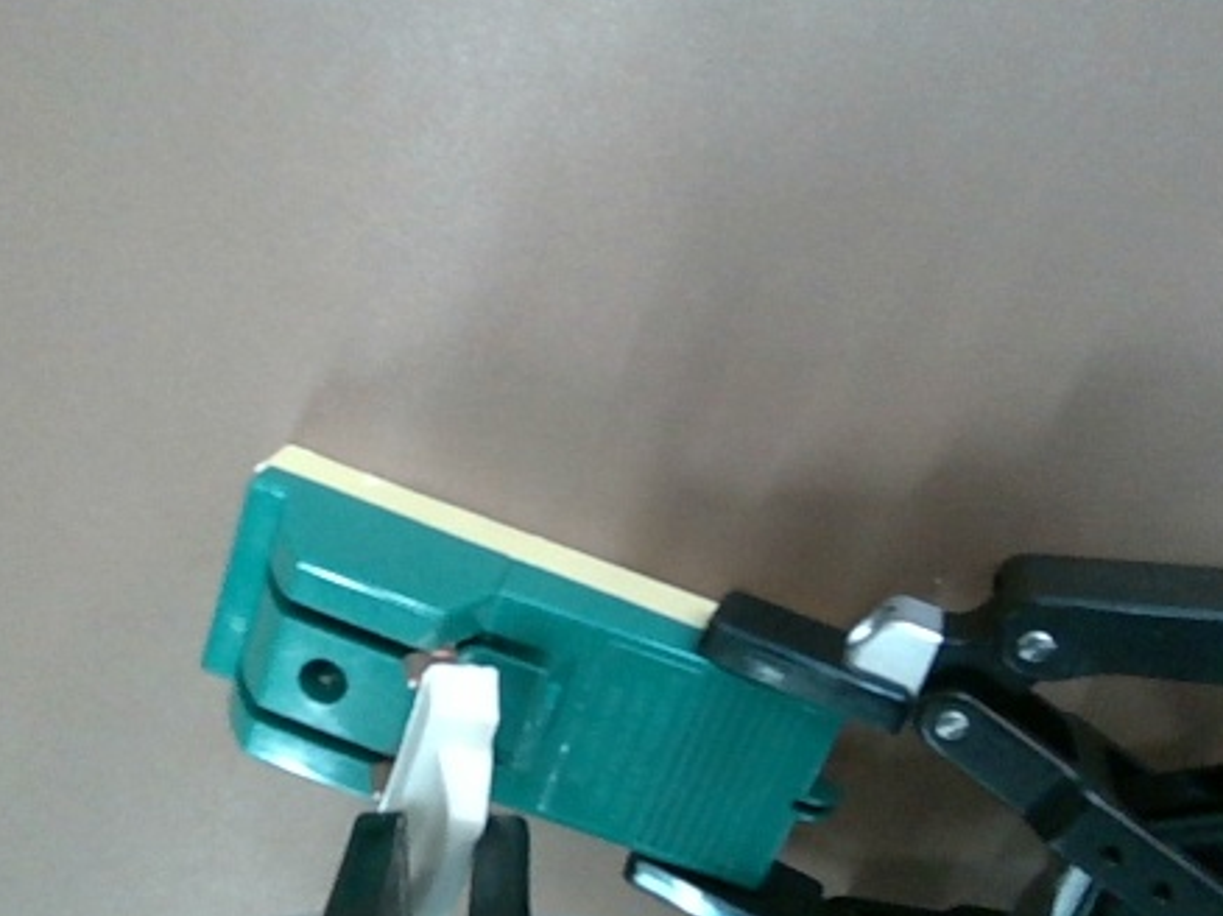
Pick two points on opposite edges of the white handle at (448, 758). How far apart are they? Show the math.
Actual size: about 3.4 cm
Opposite edges: (410, 881), (478, 665)
Apparent size = sqrt((478 - 410)^2 + (881 - 665)^2) = 226 px
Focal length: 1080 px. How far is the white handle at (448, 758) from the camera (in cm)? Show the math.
Depth = focal length * actual size / apparent size = 1080 * 3.4 / 226 = 16.2 cm
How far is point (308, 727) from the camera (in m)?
0.19
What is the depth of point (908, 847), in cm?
22.6
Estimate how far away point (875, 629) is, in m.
0.19
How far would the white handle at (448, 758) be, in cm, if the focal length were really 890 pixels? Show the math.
Depth = focal length * actual size / apparent size = 890 * 3.4 / 226 = 13.4 cm
